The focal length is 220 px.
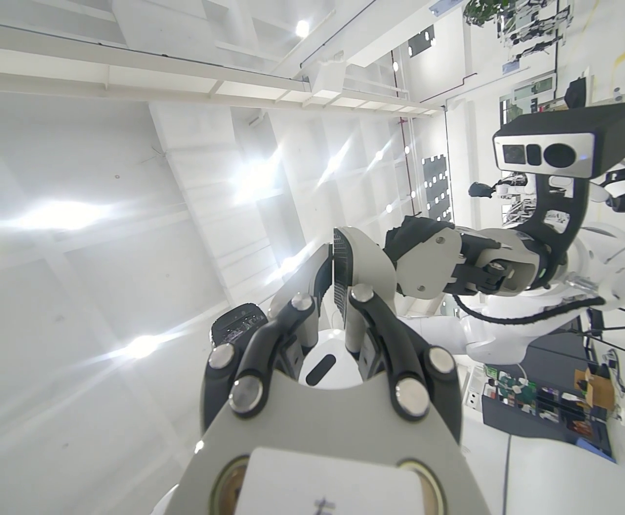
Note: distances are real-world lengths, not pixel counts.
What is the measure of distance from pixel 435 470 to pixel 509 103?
268.06 inches

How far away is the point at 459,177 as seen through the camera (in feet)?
18.592

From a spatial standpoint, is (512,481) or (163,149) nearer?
(512,481)

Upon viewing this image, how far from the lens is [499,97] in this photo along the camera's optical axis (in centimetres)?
489.5

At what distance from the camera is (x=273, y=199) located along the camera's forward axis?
339.0 cm

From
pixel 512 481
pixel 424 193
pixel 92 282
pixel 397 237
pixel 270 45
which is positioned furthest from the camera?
pixel 424 193

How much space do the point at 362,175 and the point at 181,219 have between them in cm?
351.2

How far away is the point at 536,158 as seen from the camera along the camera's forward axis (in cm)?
16.2

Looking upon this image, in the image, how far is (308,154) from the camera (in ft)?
12.222

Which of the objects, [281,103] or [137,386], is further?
[281,103]

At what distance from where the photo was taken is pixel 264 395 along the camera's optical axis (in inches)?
2.40

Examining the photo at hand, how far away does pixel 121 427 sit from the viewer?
6.980 feet

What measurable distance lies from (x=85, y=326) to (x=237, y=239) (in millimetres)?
1500

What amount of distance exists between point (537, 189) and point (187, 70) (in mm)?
2513

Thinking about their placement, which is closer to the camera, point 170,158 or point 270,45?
point 170,158

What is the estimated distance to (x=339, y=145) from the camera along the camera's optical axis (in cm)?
426.8

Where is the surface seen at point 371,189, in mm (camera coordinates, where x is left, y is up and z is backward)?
(-910, 1160, -4942)

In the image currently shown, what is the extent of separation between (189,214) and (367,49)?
2655mm

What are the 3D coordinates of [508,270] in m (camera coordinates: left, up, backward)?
(-0.144, -0.024, -0.176)

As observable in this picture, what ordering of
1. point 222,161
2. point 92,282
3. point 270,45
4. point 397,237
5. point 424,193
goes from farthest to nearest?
point 424,193
point 270,45
point 222,161
point 92,282
point 397,237

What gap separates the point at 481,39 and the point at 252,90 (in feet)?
17.820

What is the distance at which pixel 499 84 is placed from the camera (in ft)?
15.399

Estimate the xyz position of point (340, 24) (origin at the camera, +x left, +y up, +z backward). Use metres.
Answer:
(-0.092, 2.259, -2.269)
